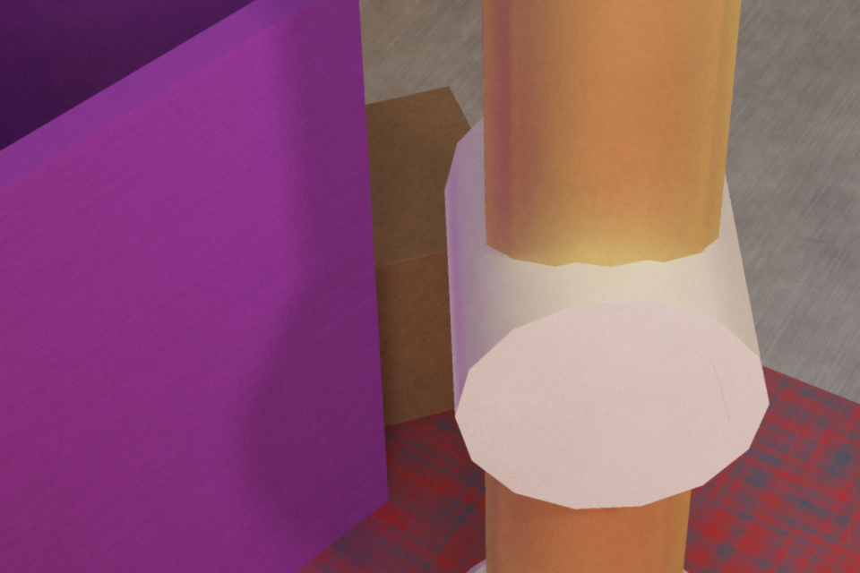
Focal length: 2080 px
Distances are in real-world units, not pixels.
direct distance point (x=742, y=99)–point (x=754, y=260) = 224 mm.
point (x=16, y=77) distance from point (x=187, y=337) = 182 mm.
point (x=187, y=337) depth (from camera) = 581 mm.
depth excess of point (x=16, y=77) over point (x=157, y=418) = 132 mm.
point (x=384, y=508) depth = 708 mm.
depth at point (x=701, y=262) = 478 mm.
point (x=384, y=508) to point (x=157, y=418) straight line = 138 mm.
